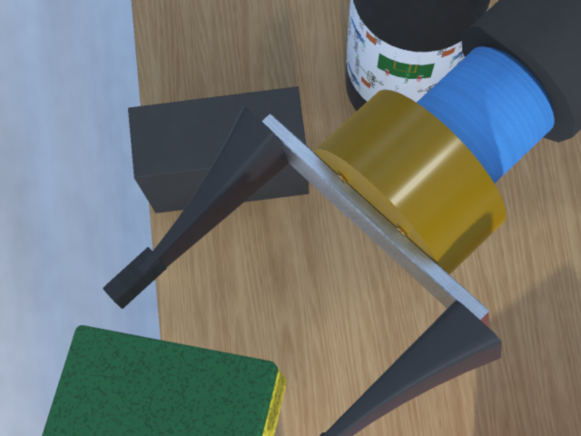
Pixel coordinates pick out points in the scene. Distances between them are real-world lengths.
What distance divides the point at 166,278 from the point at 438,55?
0.265 m

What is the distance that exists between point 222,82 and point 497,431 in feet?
1.098

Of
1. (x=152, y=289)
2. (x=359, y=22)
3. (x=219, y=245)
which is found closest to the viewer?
(x=359, y=22)

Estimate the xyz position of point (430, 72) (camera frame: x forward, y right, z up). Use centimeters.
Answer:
(67.1, 9.2, 9.5)

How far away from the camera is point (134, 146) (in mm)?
689

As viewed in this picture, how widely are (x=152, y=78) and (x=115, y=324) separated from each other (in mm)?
341

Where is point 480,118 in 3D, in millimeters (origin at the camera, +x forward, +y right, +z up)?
(408, 76, 40)

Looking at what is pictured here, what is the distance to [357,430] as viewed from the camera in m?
0.394

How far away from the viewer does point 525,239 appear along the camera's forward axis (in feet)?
2.509

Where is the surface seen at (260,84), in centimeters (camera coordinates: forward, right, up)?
(80.0, -2.3, 10.5)

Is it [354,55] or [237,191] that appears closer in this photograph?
[237,191]

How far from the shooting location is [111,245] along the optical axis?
42.69 inches

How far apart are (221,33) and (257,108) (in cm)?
14.2

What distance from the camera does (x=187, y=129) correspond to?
691 millimetres

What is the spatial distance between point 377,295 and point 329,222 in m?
0.066

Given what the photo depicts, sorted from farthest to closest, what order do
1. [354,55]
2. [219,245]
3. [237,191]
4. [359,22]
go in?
[219,245] > [354,55] > [359,22] > [237,191]

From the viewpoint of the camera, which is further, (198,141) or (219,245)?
(219,245)

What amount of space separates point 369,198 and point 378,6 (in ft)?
0.745

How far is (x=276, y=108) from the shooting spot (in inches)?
27.29

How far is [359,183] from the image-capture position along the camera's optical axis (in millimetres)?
404

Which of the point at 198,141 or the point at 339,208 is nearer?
the point at 339,208

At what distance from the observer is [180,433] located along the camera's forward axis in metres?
0.390

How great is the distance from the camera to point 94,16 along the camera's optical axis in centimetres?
115.7
